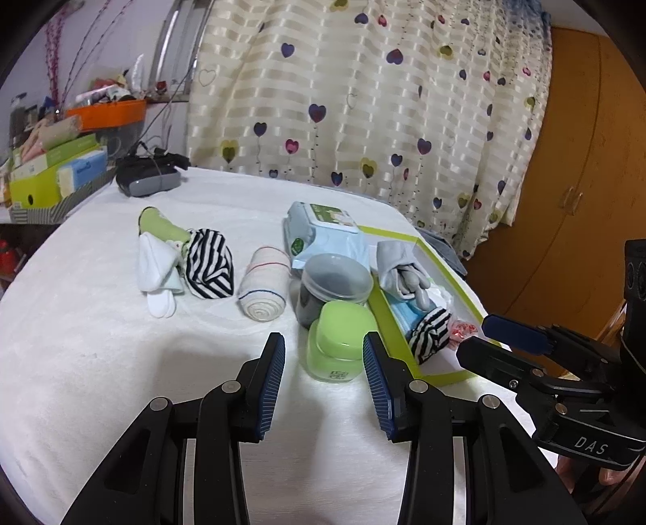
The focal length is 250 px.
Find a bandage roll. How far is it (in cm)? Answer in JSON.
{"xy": [262, 289], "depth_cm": 22.1}
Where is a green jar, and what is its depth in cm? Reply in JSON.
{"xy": [341, 343], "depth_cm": 17.5}
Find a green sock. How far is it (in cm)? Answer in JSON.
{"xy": [159, 224], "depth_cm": 24.5}
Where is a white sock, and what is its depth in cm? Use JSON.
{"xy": [155, 271], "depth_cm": 19.1}
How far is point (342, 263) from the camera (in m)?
0.254
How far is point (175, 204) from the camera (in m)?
0.386
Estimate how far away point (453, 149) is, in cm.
78.5
